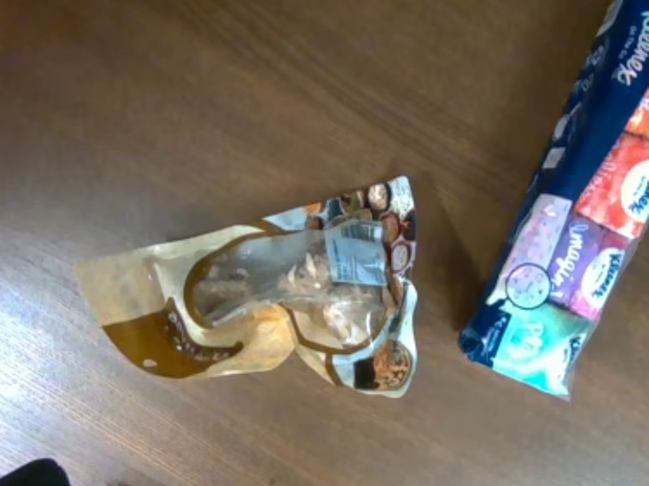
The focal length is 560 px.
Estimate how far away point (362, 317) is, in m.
0.344
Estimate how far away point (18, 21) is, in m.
0.370
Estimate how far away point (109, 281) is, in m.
0.357
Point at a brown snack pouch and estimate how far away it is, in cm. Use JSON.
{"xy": [282, 284], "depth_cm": 36.0}
